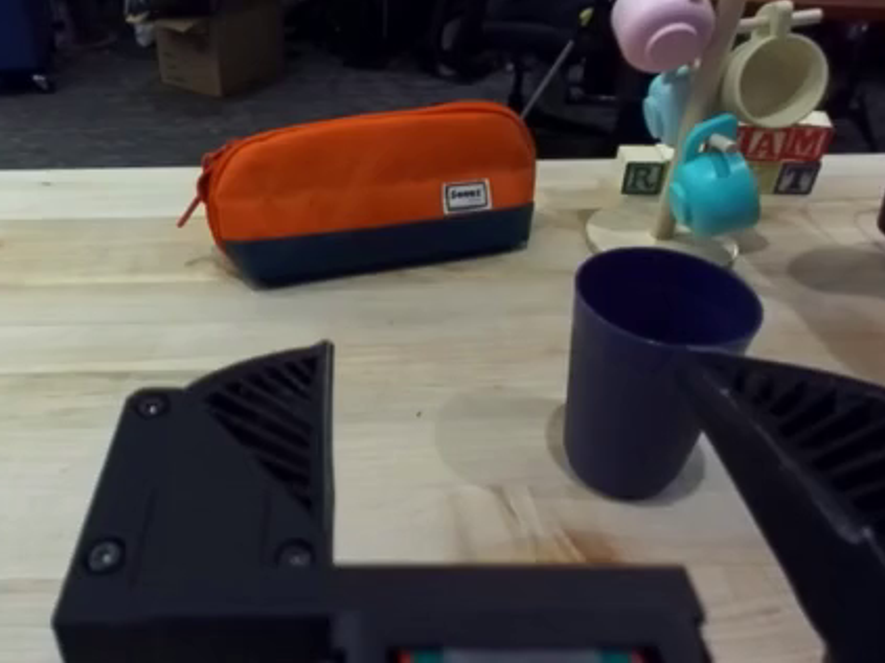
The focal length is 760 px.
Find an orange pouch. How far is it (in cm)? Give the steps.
Pixel: (396, 189)
Edge pixels: (348, 117), (370, 270)
Apparent size = √((370 − 348)² + (270 − 117)²) = 155 px
Real size ≈ 10.4 cm
Distance from the camera = focal length × real size / apparent size = 760 × 10.4 / 155 = 51.0 cm
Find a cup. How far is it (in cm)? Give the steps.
Pixel: (666, 304)
Edge pixels: (574, 471), (692, 256)
Apparent size = √((692 − 574)² + (471 − 256)²) = 245 px
Real size ≈ 11.6 cm
Distance from the camera = focal length × real size / apparent size = 760 × 11.6 / 245 = 36.0 cm
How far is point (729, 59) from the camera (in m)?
0.471
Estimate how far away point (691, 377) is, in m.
0.169
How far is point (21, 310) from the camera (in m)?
0.502
